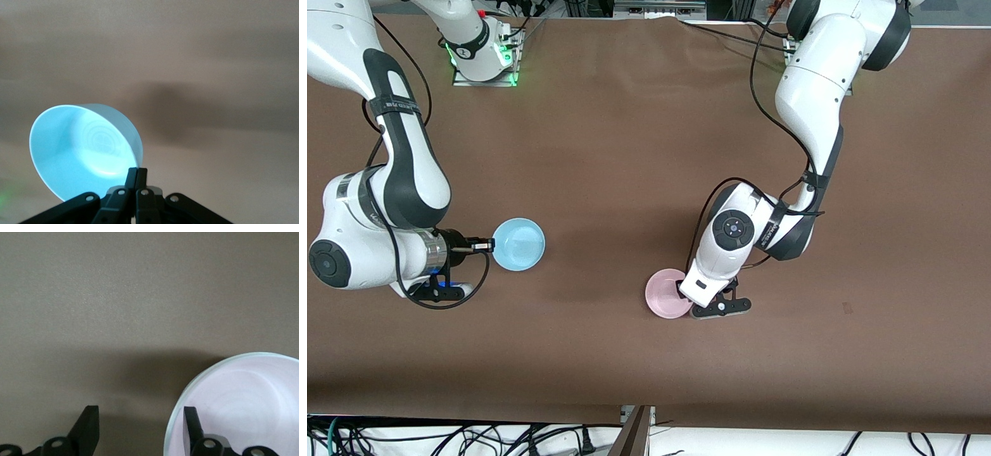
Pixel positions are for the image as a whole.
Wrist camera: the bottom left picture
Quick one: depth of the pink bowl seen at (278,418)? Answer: It's 196 millimetres away.
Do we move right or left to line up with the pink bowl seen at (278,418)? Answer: Right, I think.
